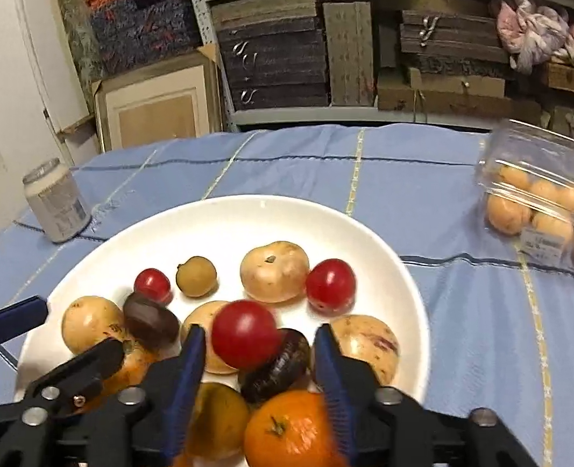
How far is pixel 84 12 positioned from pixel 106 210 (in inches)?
56.93

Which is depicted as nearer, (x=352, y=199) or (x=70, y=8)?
(x=352, y=199)

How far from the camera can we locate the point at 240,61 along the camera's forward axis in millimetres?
1125

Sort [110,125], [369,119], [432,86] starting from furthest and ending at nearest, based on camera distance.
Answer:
1. [110,125]
2. [369,119]
3. [432,86]

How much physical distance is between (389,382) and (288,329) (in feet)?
0.18

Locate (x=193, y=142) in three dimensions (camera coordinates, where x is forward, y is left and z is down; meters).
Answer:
(0.486, 0.142, -0.143)

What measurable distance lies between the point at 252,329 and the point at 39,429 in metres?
0.09

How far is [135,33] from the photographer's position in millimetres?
1160

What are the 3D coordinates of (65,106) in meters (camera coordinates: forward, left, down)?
(1.166, 0.975, -0.590)

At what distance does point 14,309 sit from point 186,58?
1195 millimetres

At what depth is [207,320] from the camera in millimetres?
168

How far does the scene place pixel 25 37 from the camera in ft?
2.84

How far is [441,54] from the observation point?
89.9 centimetres

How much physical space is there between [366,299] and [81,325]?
18.0cm

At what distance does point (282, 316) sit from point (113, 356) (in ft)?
0.36

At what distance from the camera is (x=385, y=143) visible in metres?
0.39

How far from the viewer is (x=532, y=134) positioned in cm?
23.6

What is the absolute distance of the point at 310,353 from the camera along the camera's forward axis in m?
0.15

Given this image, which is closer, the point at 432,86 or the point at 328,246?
the point at 328,246

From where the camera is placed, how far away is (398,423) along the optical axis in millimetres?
62

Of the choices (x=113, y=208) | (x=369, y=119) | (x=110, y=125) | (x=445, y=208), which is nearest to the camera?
(x=445, y=208)

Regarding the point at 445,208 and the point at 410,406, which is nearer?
the point at 410,406

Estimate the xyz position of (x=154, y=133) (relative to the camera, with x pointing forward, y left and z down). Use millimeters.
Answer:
(1225, 531, -414)
